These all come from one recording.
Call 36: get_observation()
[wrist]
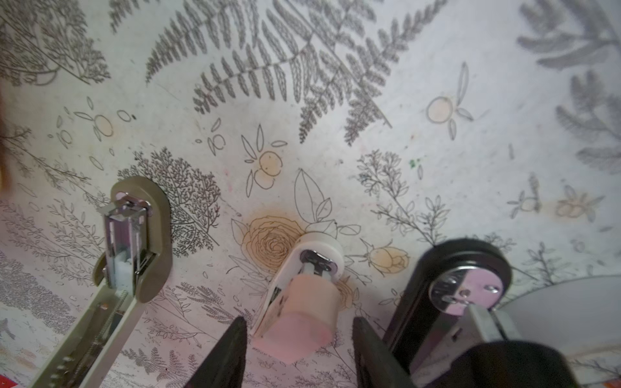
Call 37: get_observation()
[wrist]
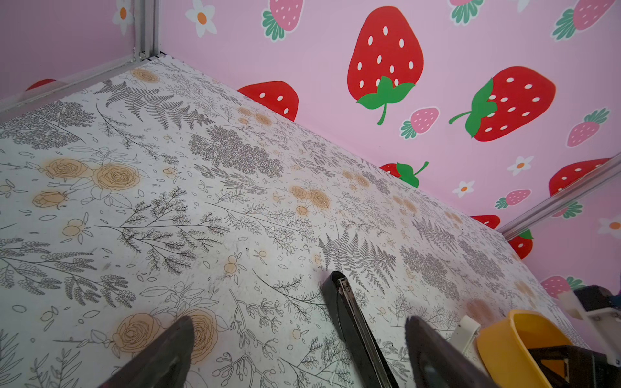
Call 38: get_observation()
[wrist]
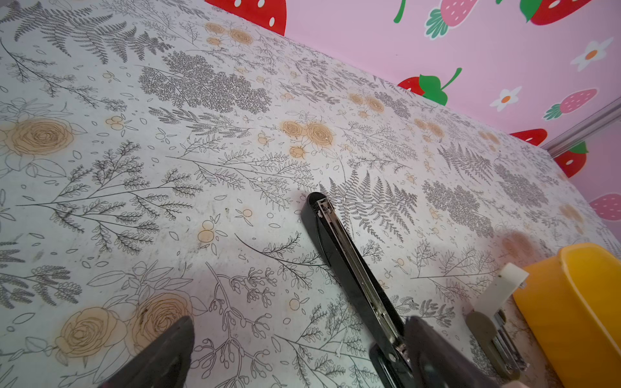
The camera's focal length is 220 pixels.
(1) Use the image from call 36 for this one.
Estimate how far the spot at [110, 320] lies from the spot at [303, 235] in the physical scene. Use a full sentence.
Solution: The segment joining the spot at [303, 235] and the spot at [110, 320] has a length of 11.2 cm.
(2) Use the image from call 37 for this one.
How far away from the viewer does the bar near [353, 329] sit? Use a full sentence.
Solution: The bar near [353, 329] lies at roughly 23.1 cm from the camera.
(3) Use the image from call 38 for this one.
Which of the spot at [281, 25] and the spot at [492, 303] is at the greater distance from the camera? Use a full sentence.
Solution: Between the spot at [281, 25] and the spot at [492, 303], the object deeper in the scene is the spot at [281, 25].
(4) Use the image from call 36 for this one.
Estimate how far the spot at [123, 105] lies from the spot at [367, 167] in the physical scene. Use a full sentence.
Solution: A straight line from the spot at [367, 167] to the spot at [123, 105] would be 10.9 cm long.
